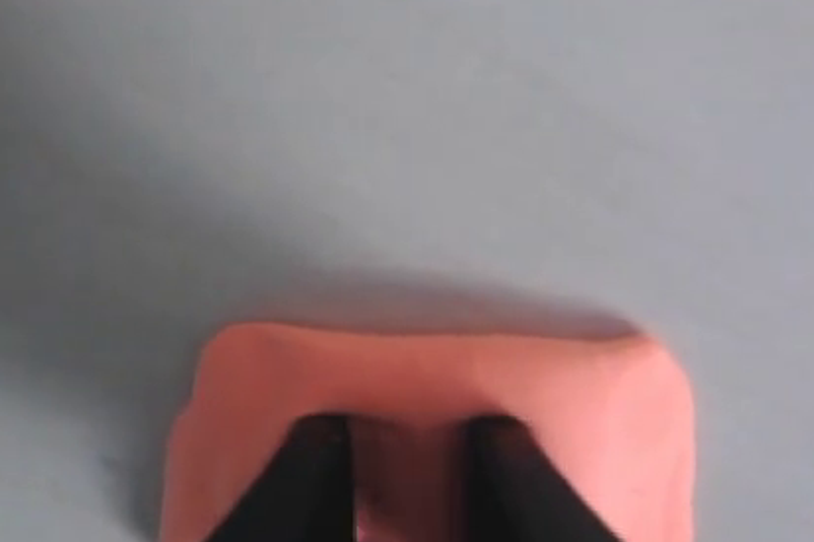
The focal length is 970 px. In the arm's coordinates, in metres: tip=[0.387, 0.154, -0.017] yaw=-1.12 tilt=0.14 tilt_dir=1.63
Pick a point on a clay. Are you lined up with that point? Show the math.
Clay: pixel (613, 406)
Where the gripper would land: (416, 492)
Error right in the image: about 0.022 m
Error up in the image: about 0.014 m
Image right, in the arm's axes = (cos(yaw), sin(yaw)) = (cos(-1.12), sin(-1.12)) = (0.436, -0.900)
Image up, in the arm's axes = (-sin(yaw), cos(yaw)) = (0.900, 0.436)
Move = error right * image right + error up * image up = 0.022 * (0.436, -0.900) + 0.014 * (0.900, 0.436) = (0.022, -0.014) m
Goal = tip + move = (0.387, 0.154) + (0.022, -0.014) = (0.409, 0.140) m
Distance to move = sqrt(0.022^2 + (-0.014)^2) = 0.026 m
Lined up (within 0.02 m)? 0.026 >= 0.02, so no
